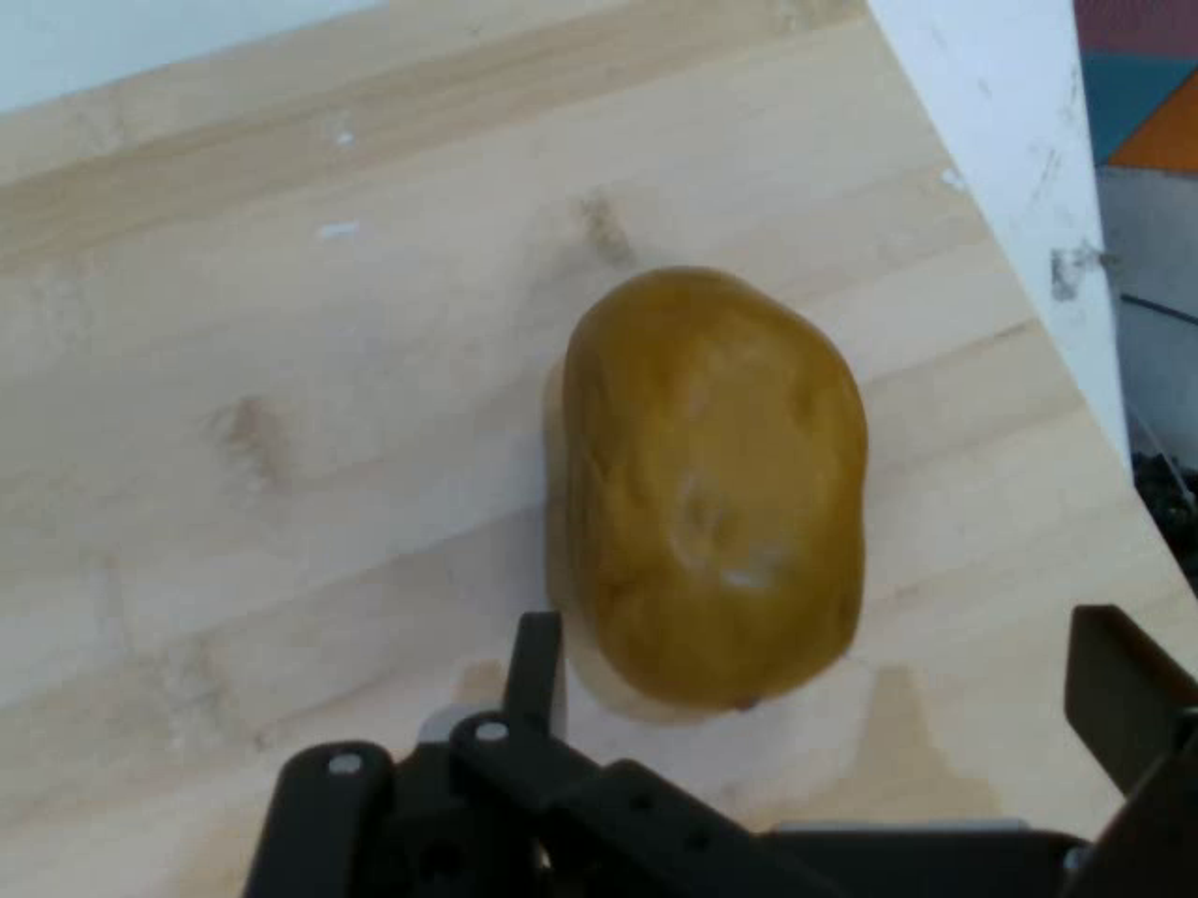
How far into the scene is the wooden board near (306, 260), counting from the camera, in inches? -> 10.9 inches.
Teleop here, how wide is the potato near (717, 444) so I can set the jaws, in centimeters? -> 5.8 centimeters.
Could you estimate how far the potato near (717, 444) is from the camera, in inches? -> 8.3 inches.
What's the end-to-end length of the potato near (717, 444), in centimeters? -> 8.9 centimeters.
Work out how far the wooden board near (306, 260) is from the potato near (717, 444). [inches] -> 4.8 inches.
